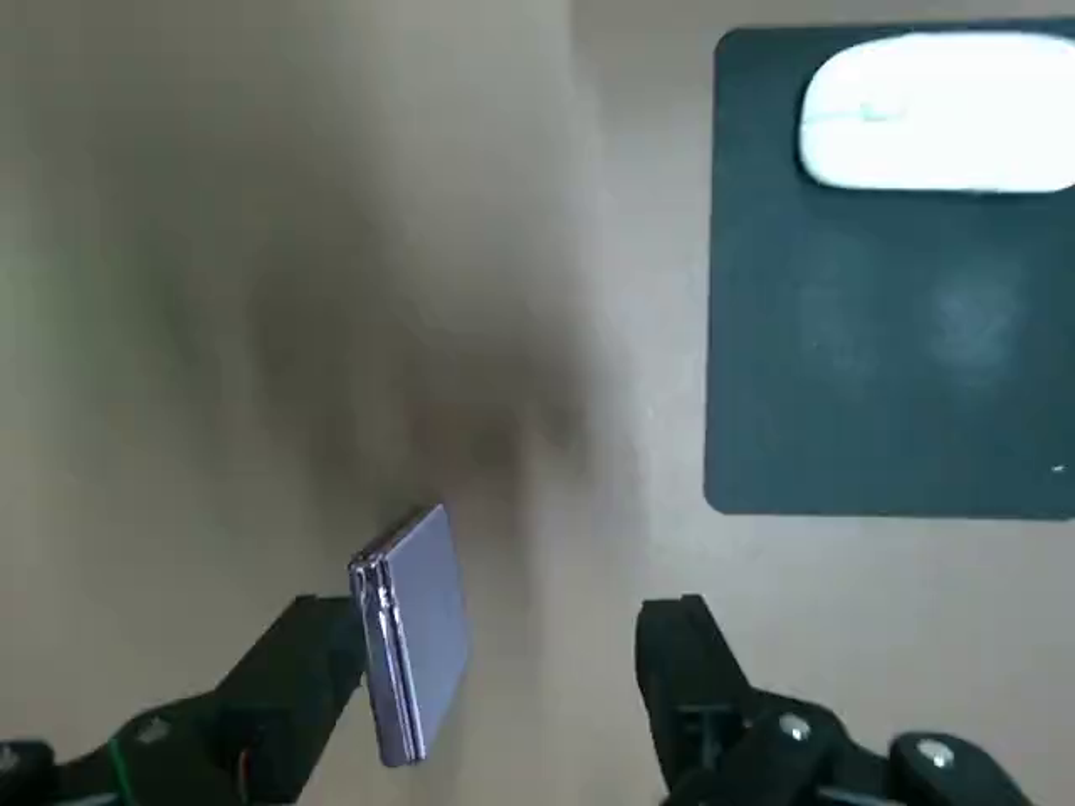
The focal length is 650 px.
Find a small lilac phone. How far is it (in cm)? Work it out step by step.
Position in the image: (407, 630)
Opposite edges: (396, 530), (433, 738)
Size in pixels = √((433 − 396)² + (738 − 530)²) = 211 px
Physical size ≈ 7.3 cm
Depth = focal length × physical size ÷ size in pixels = 650 × 7.3 ÷ 211 = 22.5 cm
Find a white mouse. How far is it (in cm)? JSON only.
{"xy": [933, 121], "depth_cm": 25.0}
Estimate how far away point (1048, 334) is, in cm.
27.5
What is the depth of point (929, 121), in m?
0.25
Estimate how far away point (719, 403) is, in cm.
28.9
